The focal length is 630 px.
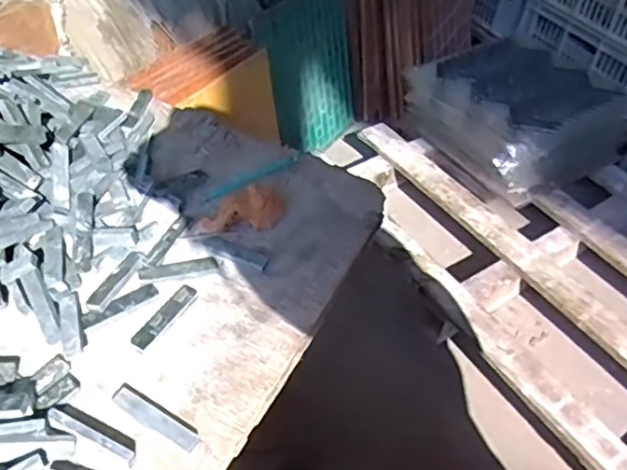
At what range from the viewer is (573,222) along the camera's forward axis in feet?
3.89

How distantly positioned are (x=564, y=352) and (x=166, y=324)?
0.80 m

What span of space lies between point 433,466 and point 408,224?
0.50m

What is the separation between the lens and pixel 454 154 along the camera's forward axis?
126.2cm

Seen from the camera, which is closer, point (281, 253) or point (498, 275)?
point (281, 253)

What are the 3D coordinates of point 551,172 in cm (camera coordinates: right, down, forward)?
(44.3, -11.7, 117.5)

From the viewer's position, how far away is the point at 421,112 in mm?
1251

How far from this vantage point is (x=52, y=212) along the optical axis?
490 mm

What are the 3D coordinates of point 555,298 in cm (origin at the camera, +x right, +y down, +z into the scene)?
(39.6, 10.4, 103.5)

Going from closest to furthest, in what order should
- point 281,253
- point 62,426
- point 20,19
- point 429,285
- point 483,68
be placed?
1. point 62,426
2. point 281,253
3. point 20,19
4. point 429,285
5. point 483,68

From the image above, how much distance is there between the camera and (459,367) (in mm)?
995

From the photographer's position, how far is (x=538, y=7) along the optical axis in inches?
63.71

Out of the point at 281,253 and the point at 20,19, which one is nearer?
the point at 281,253

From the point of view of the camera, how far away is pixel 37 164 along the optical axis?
0.49 meters

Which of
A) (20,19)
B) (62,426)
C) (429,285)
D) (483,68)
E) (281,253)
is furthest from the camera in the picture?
(483,68)

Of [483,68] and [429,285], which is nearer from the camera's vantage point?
[429,285]

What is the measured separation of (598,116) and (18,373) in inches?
43.87

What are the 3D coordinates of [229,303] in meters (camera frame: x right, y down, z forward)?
(-0.064, 0.052, 0.474)

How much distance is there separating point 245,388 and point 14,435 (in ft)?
0.47

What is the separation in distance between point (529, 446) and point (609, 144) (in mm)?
719

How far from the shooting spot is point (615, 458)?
2.724 feet

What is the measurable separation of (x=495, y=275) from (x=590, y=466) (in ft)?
1.10

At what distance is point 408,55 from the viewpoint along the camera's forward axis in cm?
130.5
